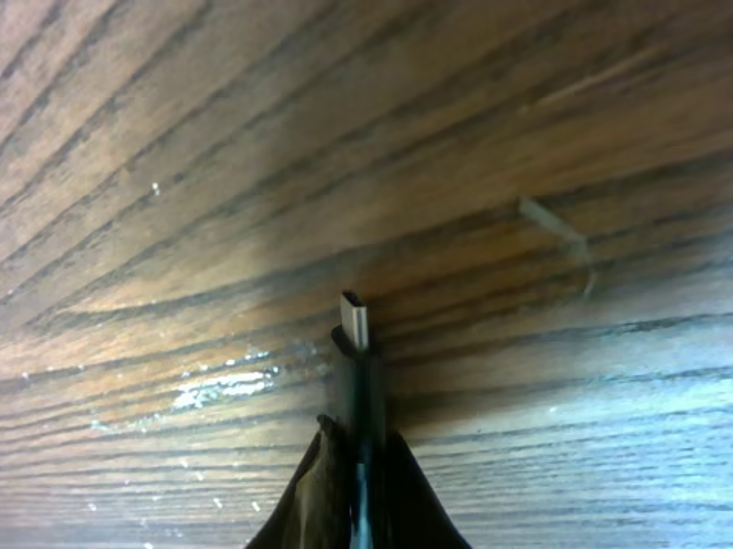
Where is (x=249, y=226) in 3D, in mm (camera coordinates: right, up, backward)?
(-20, 8, -84)

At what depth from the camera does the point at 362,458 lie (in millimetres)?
83

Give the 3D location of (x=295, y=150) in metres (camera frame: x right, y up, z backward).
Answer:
(-0.011, 0.019, -0.074)

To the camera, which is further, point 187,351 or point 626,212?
point 187,351

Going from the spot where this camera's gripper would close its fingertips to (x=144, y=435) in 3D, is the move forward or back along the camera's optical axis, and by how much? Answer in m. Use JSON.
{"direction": "forward", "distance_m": 0.035}

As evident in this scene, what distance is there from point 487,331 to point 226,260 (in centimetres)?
4.7

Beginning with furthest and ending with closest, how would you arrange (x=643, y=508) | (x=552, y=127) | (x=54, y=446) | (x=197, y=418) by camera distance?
1. (x=54, y=446)
2. (x=197, y=418)
3. (x=643, y=508)
4. (x=552, y=127)

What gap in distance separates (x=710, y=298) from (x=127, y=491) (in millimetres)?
157

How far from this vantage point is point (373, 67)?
2.54 inches

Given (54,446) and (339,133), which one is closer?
(339,133)

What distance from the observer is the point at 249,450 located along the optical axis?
4.64 inches

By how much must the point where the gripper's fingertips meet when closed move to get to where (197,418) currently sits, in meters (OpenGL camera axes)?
(-0.041, 0.000, -0.023)

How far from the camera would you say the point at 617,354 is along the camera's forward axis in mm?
74

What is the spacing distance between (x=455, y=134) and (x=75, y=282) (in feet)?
0.287

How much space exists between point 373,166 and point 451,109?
0.014 meters

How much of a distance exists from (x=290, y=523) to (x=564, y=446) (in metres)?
0.051

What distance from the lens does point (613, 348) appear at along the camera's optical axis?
0.243ft

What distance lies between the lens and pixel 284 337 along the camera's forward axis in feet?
0.311

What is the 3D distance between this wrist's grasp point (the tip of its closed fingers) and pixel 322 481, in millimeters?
26

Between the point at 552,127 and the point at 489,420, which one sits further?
the point at 489,420

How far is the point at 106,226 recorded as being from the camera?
95mm

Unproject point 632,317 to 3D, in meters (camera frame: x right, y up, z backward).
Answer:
(0.038, -0.006, -0.071)

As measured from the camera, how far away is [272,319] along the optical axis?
0.094 m

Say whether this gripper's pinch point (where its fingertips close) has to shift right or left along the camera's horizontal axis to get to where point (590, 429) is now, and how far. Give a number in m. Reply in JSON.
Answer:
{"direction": "right", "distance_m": 0.037}

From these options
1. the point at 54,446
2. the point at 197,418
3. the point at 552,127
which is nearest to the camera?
the point at 552,127

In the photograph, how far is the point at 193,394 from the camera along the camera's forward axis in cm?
11.4

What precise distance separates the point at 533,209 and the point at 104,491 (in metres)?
0.156
